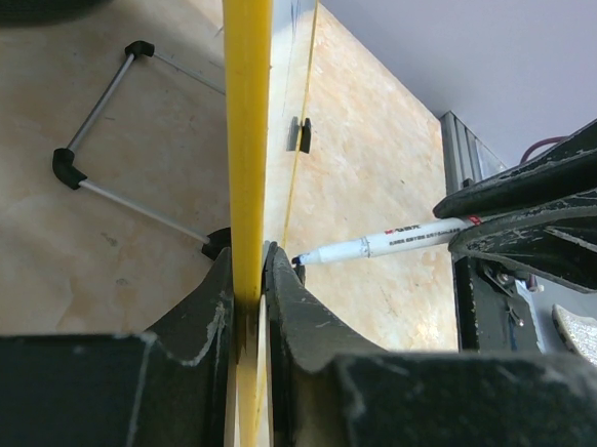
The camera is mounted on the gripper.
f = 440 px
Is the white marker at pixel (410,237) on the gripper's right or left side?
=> right
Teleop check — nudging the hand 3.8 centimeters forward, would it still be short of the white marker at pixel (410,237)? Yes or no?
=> no
